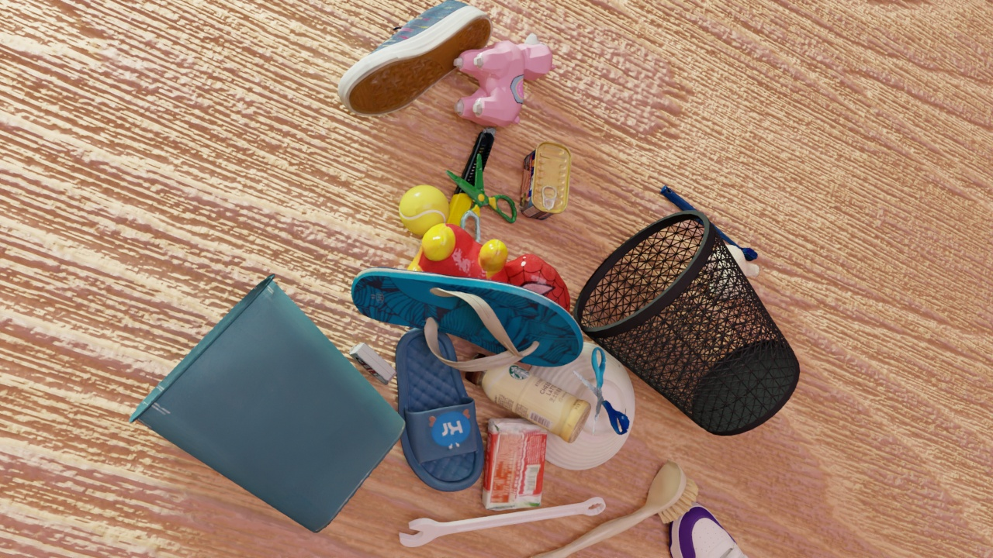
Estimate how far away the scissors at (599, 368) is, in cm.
89.9
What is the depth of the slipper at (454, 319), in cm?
85.9
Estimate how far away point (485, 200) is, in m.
0.95
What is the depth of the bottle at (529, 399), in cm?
90.8
